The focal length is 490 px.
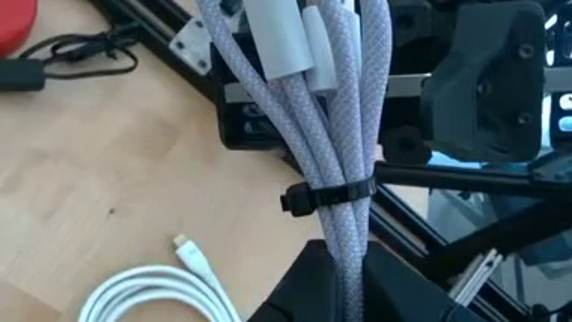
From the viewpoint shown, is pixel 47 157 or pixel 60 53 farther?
pixel 60 53

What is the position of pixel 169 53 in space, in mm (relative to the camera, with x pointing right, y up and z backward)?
(-126, 117, -536)

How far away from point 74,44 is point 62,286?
0.223 m

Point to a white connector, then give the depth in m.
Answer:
(279,26), 0.092 m

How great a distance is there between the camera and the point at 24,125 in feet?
1.319

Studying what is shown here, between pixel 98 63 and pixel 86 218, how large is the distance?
0.167 metres

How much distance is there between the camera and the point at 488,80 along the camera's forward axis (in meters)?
0.180

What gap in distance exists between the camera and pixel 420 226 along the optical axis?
672mm

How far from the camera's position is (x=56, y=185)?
39.4 cm

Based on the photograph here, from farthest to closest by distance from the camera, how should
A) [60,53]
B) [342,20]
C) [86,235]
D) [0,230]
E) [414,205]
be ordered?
[414,205]
[60,53]
[86,235]
[0,230]
[342,20]

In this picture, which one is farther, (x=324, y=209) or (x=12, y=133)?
(x=12, y=133)

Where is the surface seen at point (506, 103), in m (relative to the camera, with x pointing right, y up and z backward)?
(0.082, 0.022, -0.180)

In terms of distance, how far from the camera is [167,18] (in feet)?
1.844

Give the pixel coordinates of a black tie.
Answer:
(328, 191)

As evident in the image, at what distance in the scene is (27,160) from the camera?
38.9 centimetres

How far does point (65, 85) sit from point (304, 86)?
0.409 meters

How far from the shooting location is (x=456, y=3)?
0.211m

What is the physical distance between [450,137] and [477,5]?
0.066 metres

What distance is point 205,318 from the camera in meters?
0.418
